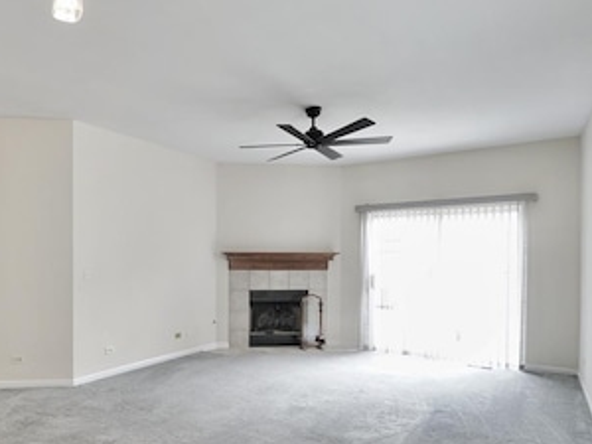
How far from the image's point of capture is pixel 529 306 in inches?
271

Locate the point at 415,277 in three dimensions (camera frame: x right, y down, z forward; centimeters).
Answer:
(153, 80, 743)

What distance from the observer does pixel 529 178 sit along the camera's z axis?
23.0 ft

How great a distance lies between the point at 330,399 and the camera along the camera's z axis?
16.0ft

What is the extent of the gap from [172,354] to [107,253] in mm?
1856

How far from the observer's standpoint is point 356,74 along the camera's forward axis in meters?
4.16

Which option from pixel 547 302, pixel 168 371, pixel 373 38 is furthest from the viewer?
pixel 547 302

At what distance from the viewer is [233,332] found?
7.35m

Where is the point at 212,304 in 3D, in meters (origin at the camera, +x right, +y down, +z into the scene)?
(-1.31, 1.26, 7.29)

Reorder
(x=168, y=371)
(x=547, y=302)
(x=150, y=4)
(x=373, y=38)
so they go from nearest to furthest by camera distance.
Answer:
(x=150, y=4)
(x=373, y=38)
(x=168, y=371)
(x=547, y=302)

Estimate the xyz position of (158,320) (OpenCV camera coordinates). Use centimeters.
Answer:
(-182, 130, 618)

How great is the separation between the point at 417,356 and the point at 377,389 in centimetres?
208

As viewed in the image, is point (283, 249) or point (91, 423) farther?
point (283, 249)

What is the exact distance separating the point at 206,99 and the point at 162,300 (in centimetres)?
291

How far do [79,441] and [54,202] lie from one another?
2.58 meters

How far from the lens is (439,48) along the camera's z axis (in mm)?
3781

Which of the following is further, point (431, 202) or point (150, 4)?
point (431, 202)

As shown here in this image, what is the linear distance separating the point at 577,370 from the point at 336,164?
392cm

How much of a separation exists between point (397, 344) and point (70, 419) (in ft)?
16.2

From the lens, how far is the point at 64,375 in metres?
4.71

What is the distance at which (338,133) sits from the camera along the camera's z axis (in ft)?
15.2

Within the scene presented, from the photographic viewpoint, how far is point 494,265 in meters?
7.07

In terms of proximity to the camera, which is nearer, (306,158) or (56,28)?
(56,28)
